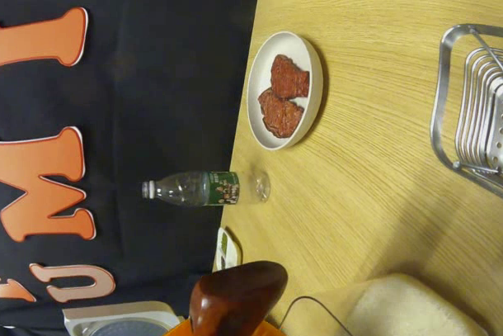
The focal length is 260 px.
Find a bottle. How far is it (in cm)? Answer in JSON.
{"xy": [203, 188], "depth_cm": 43.6}
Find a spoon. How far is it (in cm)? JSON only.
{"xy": [236, 305], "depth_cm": 8.3}
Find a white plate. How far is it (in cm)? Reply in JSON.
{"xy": [260, 89], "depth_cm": 43.6}
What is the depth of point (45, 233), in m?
0.70
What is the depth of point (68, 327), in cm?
37.6
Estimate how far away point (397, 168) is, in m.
0.20
